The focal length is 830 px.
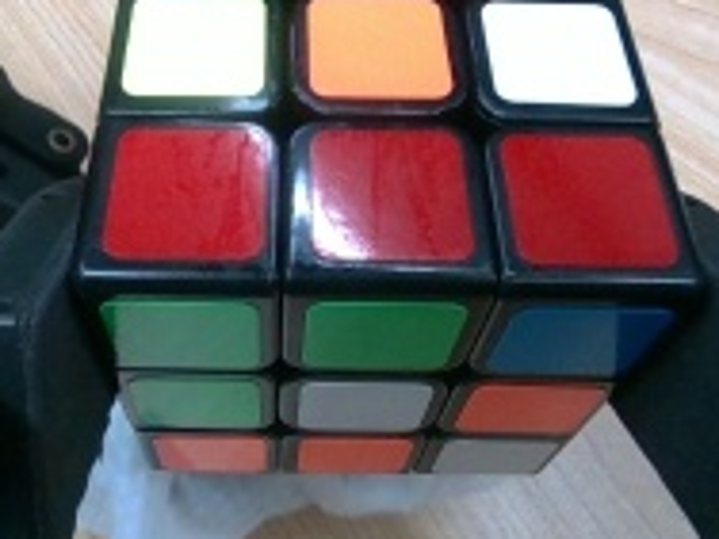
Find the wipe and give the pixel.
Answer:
(174,533)

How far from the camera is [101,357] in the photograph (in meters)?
0.077

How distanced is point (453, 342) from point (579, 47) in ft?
0.098

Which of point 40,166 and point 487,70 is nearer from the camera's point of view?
point 487,70

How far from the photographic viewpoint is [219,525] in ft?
0.470

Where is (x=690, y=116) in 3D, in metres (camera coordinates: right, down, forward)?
(0.094, -0.044, 0.246)

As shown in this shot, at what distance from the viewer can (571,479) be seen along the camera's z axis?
18.3 centimetres

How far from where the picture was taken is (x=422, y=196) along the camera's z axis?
0.227ft

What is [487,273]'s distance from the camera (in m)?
0.067

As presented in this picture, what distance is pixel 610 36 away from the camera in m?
0.079

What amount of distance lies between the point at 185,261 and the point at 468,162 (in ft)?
0.083

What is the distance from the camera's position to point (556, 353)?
0.078 meters

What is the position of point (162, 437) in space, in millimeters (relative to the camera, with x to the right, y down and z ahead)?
(-23, 19, 95)

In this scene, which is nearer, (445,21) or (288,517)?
(445,21)

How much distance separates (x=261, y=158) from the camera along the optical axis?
6.9 centimetres

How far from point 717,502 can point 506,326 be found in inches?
0.93

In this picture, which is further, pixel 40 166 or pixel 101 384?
pixel 40 166

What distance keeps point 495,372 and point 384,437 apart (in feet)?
0.068
